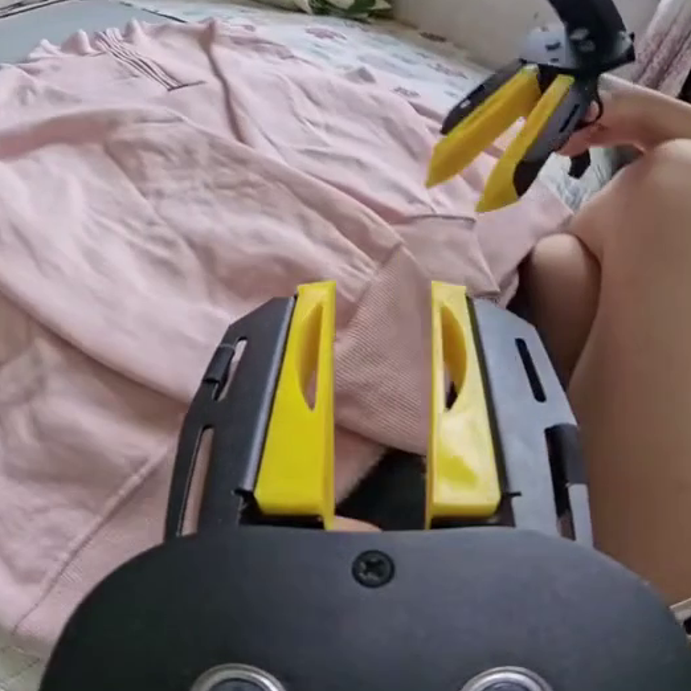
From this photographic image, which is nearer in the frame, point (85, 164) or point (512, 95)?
point (512, 95)

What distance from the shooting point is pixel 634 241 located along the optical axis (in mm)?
252

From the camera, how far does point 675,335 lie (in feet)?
0.653

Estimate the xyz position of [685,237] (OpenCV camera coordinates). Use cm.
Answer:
(26.2, -7.1, 20.2)

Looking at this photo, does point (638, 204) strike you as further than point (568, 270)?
No

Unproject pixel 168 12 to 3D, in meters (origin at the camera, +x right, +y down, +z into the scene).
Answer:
(-0.552, -0.916, 0.722)

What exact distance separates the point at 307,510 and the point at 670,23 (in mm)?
1501

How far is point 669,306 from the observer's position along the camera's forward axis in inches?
8.20

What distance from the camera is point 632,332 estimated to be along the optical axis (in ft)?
0.780

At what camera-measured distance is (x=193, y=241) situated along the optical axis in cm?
25.2

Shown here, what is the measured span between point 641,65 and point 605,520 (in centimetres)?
139.1

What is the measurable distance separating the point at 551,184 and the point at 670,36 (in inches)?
37.04

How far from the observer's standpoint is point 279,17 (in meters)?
0.902

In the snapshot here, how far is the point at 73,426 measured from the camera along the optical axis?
165mm

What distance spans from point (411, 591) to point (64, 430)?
0.630 feet

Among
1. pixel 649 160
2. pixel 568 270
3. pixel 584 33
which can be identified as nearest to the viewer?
pixel 584 33

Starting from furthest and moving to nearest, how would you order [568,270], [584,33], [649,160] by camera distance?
[568,270] → [649,160] → [584,33]

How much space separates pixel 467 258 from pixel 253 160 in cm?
20.7

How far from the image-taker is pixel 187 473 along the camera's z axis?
0.242 ft

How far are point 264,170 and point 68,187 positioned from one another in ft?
0.574

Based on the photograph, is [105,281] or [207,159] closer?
[105,281]

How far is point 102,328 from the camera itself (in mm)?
195

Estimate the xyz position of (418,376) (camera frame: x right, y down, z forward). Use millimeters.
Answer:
(46, 20, 232)
